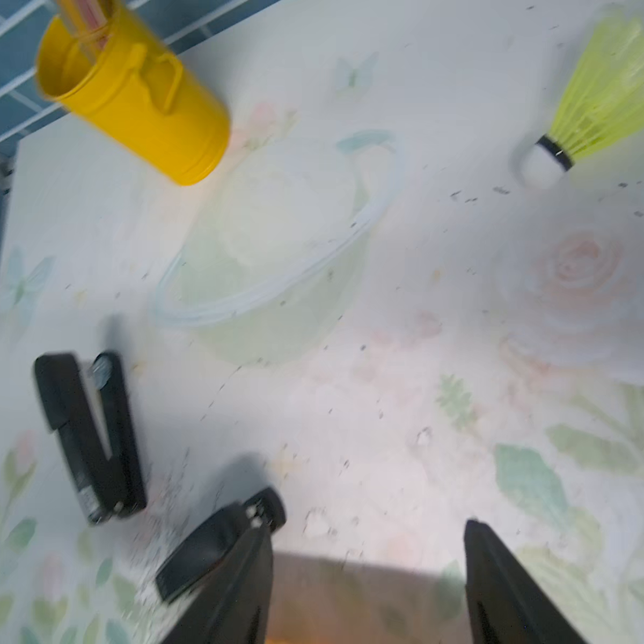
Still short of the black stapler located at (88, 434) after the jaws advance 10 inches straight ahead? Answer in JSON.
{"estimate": false}
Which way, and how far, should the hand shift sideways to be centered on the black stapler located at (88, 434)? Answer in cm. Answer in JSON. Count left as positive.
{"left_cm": 23.4}
